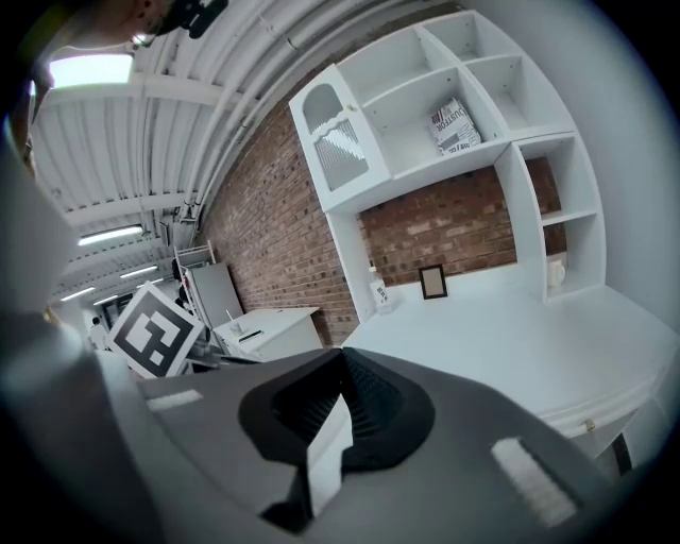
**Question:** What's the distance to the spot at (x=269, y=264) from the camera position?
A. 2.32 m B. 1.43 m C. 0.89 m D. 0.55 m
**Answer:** B

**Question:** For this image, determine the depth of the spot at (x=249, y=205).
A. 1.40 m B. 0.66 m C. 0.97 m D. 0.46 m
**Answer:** A

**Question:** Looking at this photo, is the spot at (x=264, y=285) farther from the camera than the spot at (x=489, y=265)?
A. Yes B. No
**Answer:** A

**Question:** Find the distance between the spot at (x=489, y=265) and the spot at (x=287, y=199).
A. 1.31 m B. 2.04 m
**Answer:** A

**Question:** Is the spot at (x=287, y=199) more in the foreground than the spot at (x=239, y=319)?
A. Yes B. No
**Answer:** A

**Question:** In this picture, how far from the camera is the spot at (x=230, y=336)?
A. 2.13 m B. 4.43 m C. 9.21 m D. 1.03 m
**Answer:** D

